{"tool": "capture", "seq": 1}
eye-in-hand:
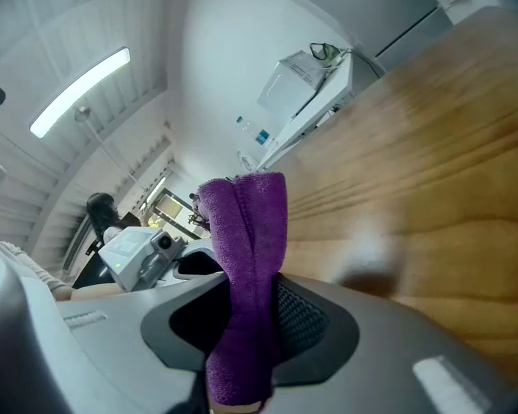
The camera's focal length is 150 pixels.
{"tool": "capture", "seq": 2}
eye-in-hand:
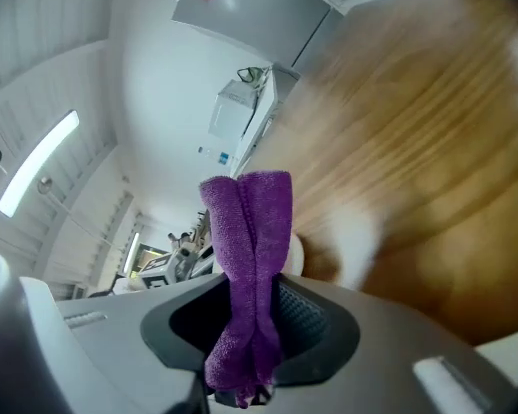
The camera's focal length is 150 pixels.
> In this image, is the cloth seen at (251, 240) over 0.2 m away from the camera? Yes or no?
No
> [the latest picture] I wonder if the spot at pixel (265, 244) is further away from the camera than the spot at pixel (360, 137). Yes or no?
No
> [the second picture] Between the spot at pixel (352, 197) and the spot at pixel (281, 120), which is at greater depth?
Farther: the spot at pixel (281, 120)
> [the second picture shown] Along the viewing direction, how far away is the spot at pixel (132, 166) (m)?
About 2.542 m from the camera.
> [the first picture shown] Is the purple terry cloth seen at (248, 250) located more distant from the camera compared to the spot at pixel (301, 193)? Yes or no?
No
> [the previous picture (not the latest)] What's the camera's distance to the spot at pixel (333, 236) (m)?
About 0.147 m from the camera.
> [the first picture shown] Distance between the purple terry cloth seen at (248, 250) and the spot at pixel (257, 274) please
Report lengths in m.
Straight line: 0.017 m.
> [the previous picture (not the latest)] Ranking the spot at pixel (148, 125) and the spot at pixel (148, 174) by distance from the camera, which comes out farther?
The spot at pixel (148, 174) is further away.
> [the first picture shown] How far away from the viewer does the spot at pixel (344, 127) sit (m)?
0.262 m from the camera.
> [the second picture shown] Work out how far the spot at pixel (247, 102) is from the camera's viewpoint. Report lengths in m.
Looks like 0.894 m.
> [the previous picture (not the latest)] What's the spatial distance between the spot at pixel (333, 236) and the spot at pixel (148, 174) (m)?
4.928 m
